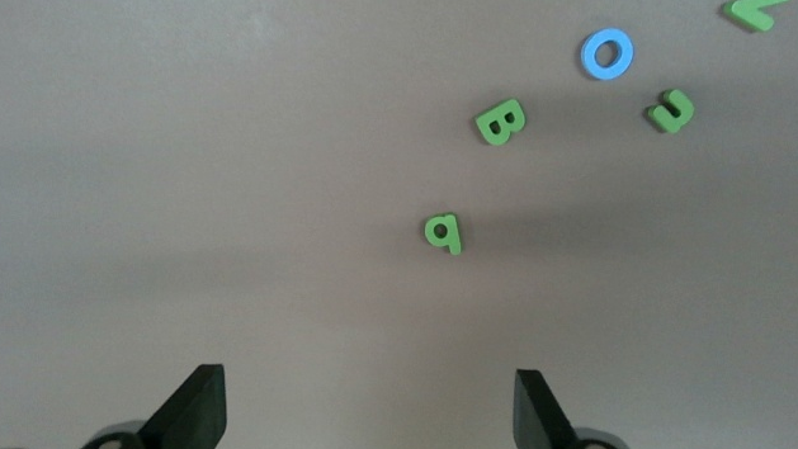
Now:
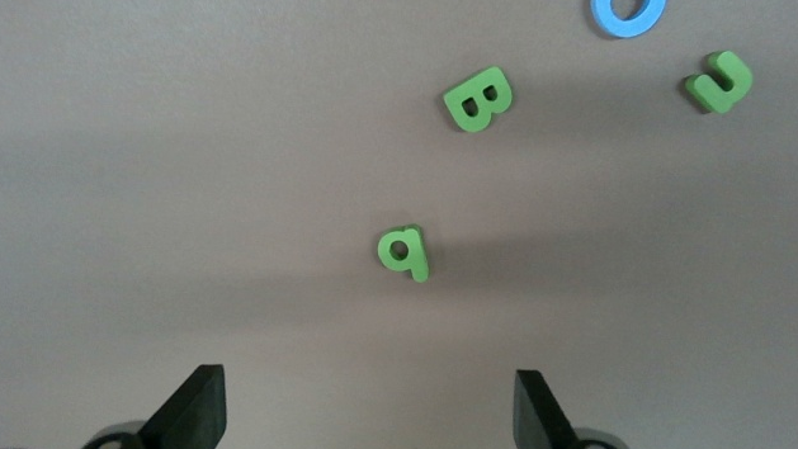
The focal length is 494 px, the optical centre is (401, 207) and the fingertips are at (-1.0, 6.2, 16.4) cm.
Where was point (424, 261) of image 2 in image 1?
[458, 239]
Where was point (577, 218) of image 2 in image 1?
[573, 208]
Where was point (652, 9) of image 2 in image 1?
[624, 60]
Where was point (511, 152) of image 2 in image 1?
[524, 160]
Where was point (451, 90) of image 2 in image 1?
[481, 115]
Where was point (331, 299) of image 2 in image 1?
[387, 269]
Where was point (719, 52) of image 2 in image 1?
[671, 90]
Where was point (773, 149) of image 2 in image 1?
[710, 158]
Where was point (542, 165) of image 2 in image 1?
[546, 169]
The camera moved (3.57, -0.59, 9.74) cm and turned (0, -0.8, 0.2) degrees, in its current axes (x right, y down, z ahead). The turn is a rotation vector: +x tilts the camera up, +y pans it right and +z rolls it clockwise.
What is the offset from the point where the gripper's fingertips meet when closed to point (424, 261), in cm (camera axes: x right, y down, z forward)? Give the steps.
In image 1: (458, 239)
Lens distortion: small
Without the rotation = (458, 239) rotated by (0, 0.8, -0.2) degrees = (465, 239)
Shift in x = 465 − 424 = 41 px
Pixels from centre = 465 − 401 = 64 px
Depth = (focal length × move right − pixels from centre × move ahead) / shift = (494 × 3.57 − 64 × 9.74) / 41 = (1763.58 − 623.36) / 41 = 1140.22 / 41 = 27.8 cm
Right of the camera = (x − centre x) × depth / focal length = (424 − 401) × 27.8 / 494 = 1.3 cm
Down from the camera = (y − centre y) × depth / focal length = (261 − 207) × 27.8 / 494 = 3.0 cm
From the fingertips = (right, down, depth) − fingertips = (1.3, 3.0, 27.8) − (-1.0, 6.2, 16.4) = (2.3, -3.2, 11.4) cm
Would the fingertips close on that exact spot? no
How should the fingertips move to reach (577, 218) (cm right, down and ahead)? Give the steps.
In image 1: (573, 208)
Lens distortion: small
Without the rotation = (573, 208) rotated by (0, 0.8, -0.2) degrees = (581, 207)
Shift in y = 207 − 218 = -11 px
Pixels from centre = 207 − 207 = 0 px
Depth = (focal length × move down − pixels from centre × move ahead) / shift = (494 × (-0.59) − 0 × 9.74) / (-11) = (-291.46 − 0) / (-11) = -291.46 / (-11) = 26.5 cm
Right of the camera = (x − centre x) × depth / focal length = (577 − 401) × 26.5 / 494 = 9.4 cm
Down from the camera = (y − centre y) × depth / focal length = (218 − 207) × 26.5 / 494 = 0.6 cm
From the fingertips = (right, down, depth) − fingertips = (9.4, 0.6, 26.5) − (-1.0, 6.2, 16.4) = (10.4, -5.6, 10.1) cm
Would the fingertips close on that exact spot? no
